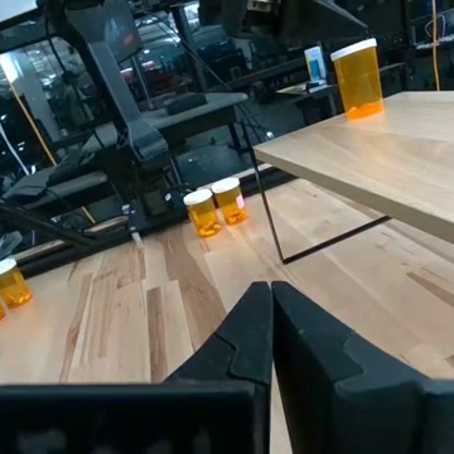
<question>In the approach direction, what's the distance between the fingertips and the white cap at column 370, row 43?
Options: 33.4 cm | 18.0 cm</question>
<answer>33.4 cm</answer>
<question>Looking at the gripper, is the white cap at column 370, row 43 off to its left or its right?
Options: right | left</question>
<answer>right</answer>
